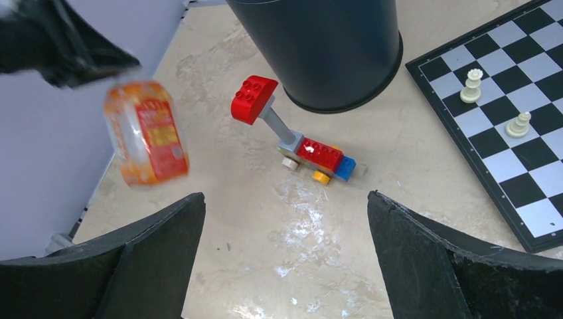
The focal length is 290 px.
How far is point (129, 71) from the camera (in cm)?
39.9
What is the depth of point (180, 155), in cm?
40.5
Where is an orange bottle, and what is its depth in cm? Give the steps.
Location: (151, 153)
Edge pixels: (130, 81), (159, 184)
Size in the image = √((159 - 130)² + (184 - 81)²) = 107 px
Real size ≈ 14.5 cm
Distance = focal length · real size / size in the image = 290 · 14.5 / 107 = 39.3 cm
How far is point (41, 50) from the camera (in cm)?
31.4
